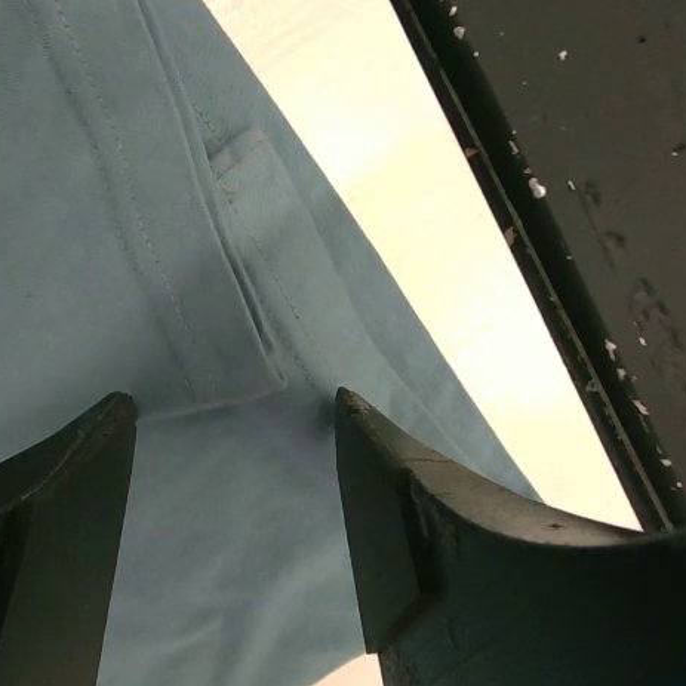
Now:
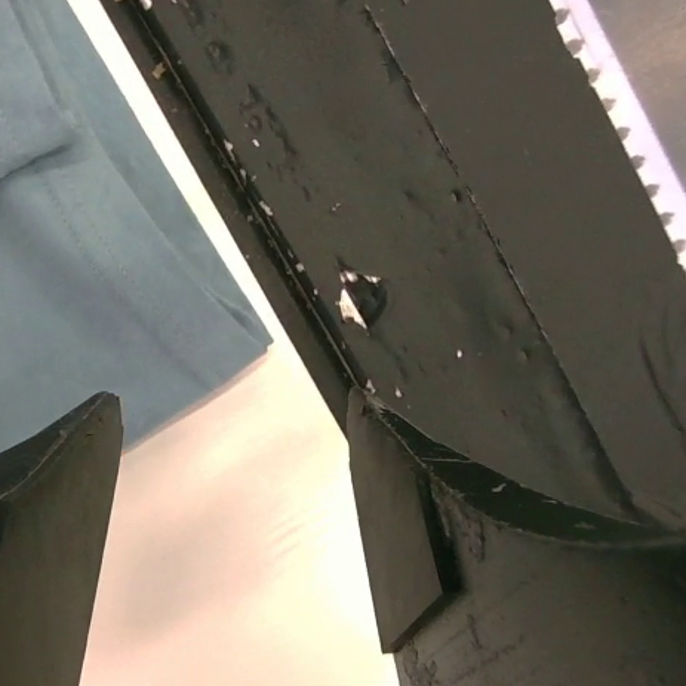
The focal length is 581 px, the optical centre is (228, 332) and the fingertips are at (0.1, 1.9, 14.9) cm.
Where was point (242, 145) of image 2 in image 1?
[627, 346]
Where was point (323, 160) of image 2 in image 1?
out of view
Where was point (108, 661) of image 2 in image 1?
out of view
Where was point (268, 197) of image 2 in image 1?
[644, 396]
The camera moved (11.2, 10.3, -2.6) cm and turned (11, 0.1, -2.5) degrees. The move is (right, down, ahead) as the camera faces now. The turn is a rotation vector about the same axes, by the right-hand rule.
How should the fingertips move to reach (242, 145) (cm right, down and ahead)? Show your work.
Match in image 1: (627, 346)
Lens distortion: small
With the camera's turn undone = (627, 346) rotated by (-11, -0.1, 2.5) degrees = (633, 477)
Parallax in x = 633 - 242 = 391 px
Pixels from centre = 633 - 228 = 405 px
Depth = (focal length · move right - pixels from centre · move ahead) / parallax = (581 · 11.2 - 405 · (-2.6)) / 391 = (6507.2 - (-1053)) / 391 = 7560.2 / 391 = 19.3 cm
Right of the camera = (x - centre x) · depth / focal length = (242 - 228) · 19.3 / 581 = 0.5 cm
Down from the camera = (y - centre y) · depth / focal length = (145 - 332) · 19.3 / 581 = -6.2 cm
Offset = (right, down, depth) - fingertips = (0.5, -6.2, 19.3) - (0.1, 1.9, 14.9) = (0.4, -8.1, 4.4) cm
Between the fingers? no
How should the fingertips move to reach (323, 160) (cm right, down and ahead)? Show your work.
Match in image 1: out of view, so can't triangulate
Depth by eye ≈ 19.3 cm
Right of the camera = (x - centre x) · depth / focal length = (323 - 228) · 19.3 / 581 = 3.2 cm
Down from the camera = (y - centre y) · depth / focal length = (160 - 332) · 19.3 / 581 = -5.7 cm
Offset = (right, down, depth) - fingertips = (3.2, -5.7, 19.3) - (0.1, 1.9, 14.9) = (3.1, -7.6, 4.4) cm
Between the fingers? no
